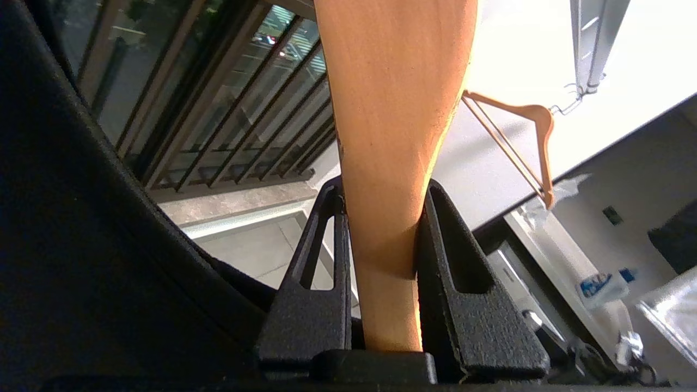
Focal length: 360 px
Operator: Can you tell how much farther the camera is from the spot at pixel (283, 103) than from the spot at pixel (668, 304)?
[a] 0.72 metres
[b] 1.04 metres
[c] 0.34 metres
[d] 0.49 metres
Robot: d
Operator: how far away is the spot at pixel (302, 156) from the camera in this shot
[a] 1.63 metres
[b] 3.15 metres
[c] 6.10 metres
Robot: a
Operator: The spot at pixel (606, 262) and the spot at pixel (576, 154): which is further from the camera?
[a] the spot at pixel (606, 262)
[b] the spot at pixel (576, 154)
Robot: a
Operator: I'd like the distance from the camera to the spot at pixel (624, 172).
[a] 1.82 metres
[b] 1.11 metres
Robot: a
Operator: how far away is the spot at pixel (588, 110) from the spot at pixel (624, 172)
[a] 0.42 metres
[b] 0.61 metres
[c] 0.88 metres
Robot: c
